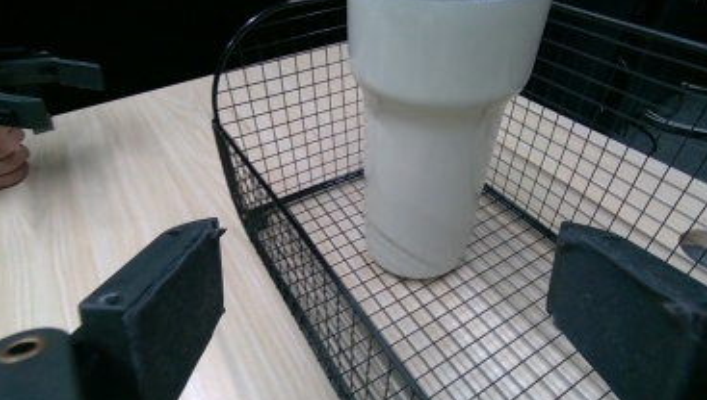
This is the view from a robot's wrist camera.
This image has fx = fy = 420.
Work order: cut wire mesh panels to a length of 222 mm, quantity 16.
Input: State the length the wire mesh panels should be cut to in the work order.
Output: The panels should be cut to a length of 222 mm.
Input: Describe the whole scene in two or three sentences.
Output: A tall white tumbler stands inside a black wire mesh basket on a light wooden table. Dark gripper fingers reach in from the lower left and lower right, and another dark gripper-like part shows at the left edge. The background beyond the table is mostly black.
Input: what depth is the tumbler at column 438, row 124 at
(in centimetres) A rough figure will do. Don't use digits.
Output: twenty-one centimetres
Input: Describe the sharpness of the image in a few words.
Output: Slightly soft and a little grainy.
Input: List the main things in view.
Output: White tumbler, black wire basket, wooden table, dark gripper fingers.
Input: distance from camera to the spot at pixel column 467, row 118 (centimetres)? A rough figure will do. Don't use digits.
Output: twenty-one centimetres
Input: Estimate, in the real 3D scene, the distance from the spot at pixel column 467, row 118 to the spot at pixel column 472, row 341. (in centimetres) A rough figure will do. Don't use digits.
Output: fifteen centimetres
Input: Please compute the straight-line distance between the spot at pixel column 8, row 333 and the tumbler at column 438, row 124. (in centimetres) A rough figure will do. Don't use digits.
Output: thirty-one centimetres
